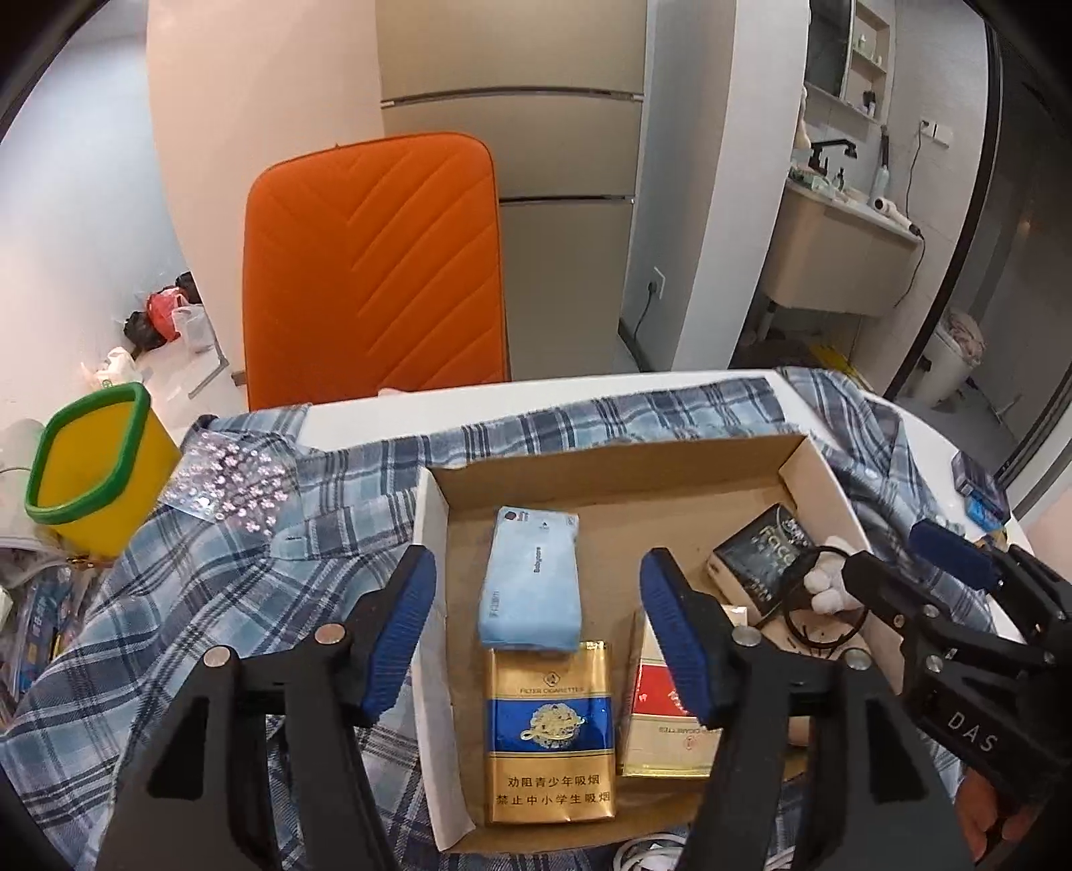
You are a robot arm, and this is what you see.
| the light blue tissue pack vs the cardboard box closest | light blue tissue pack |
| the light blue tissue pack width estimate (millimetres) | 43 |
| 3D dist the orange chair at pixel x=376, y=269 to the light blue tissue pack at pixel x=531, y=580 (millimetres) | 395 |
